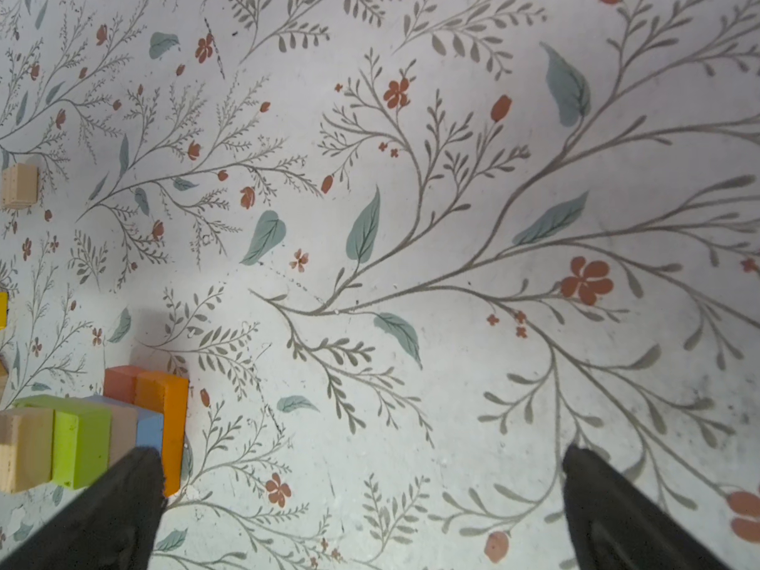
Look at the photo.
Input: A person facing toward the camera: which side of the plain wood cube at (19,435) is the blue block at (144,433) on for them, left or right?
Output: left
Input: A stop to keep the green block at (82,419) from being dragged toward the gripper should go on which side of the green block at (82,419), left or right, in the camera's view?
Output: right
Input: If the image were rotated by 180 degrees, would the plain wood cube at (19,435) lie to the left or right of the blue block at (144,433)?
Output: right
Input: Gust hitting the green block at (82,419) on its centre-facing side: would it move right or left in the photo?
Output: left
